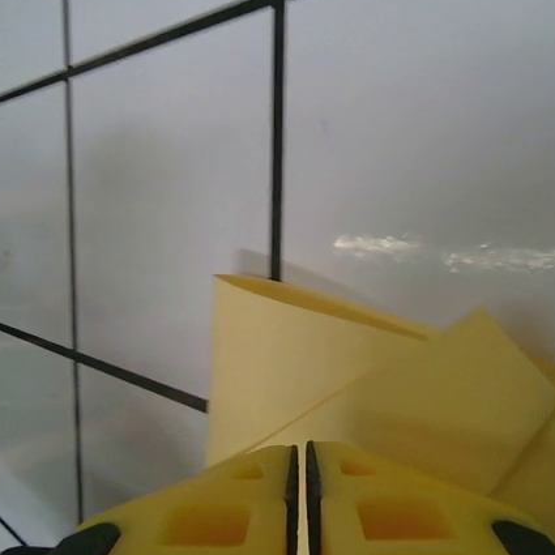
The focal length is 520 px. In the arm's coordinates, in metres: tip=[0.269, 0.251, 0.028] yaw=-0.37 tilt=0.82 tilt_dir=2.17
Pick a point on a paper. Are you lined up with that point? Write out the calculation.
Paper: at (294, 345)
Spot straight below the gripper: (352, 447)
Offset right in the image ≈ -0.014 m
Offset up in the image ≈ 0.020 m
Image right, in the arm's axes = (cos(yaw), sin(yaw)) = (cos(-0.37), sin(-0.37)) = (0.932, -0.362)
Image up, in the arm's axes = (-sin(yaw), cos(yaw)) = (0.362, 0.932)
Move = offset right · image right + offset up · image up = -0.014 · (0.932, -0.362) + 0.020 · (0.362, 0.932) = (-0.006, 0.024) m
New position = tip + move = (0.269, 0.251) + (-0.006, 0.024) = (0.263, 0.275) m
Distance to move = √((-0.006)² + 0.024²) = 0.025 m
Lined up (within 0.02 m)? 0.025 ≥ 0.02, so no
